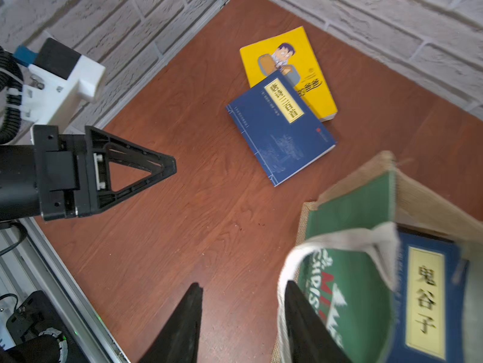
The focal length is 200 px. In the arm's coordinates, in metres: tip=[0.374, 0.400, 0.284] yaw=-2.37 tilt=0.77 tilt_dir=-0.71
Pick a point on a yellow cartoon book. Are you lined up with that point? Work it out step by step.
Yellow cartoon book: pixel (290, 63)
Spot straight below the gripper: (262, 260)
Offset right in the image: about 0.066 m
Offset up in the image: about 0.366 m
Image right, in the arm's axes = (cos(yaw), sin(yaw)) = (cos(-2.37), sin(-2.37)) = (-0.717, -0.697)
Image up, in the arm's axes = (-sin(yaw), cos(yaw)) = (0.697, -0.717)
Move = offset right * image right + offset up * image up = 0.066 * (-0.717, -0.697) + 0.366 * (0.697, -0.717) = (0.208, -0.308) m
Target = tip + move = (0.374, 0.400) + (0.208, -0.308) = (0.582, 0.092) m
Length of the move = sqrt(0.208^2 + (-0.308)^2) = 0.372 m
Lined up (within 0.02 m)? 0.372 >= 0.02, so no
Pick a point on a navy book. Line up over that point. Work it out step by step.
Navy book: pixel (279, 131)
Spot straight below the gripper: (262, 260)
Offset right in the image: about 0.037 m
Offset up in the image: about 0.214 m
Image right, in the arm's axes = (cos(yaw), sin(yaw)) = (cos(-2.37), sin(-2.37)) = (-0.717, -0.697)
Image up, in the arm's axes = (-sin(yaw), cos(yaw)) = (0.697, -0.717)
Move = offset right * image right + offset up * image up = 0.037 * (-0.717, -0.697) + 0.214 * (0.697, -0.717) = (0.123, -0.179) m
Target = tip + move = (0.374, 0.400) + (0.123, -0.179) = (0.497, 0.221) m
Length of the move = sqrt(0.123^2 + (-0.179)^2) = 0.217 m
Lined up already (within 0.02 m)? 0.217 >= 0.02, so no
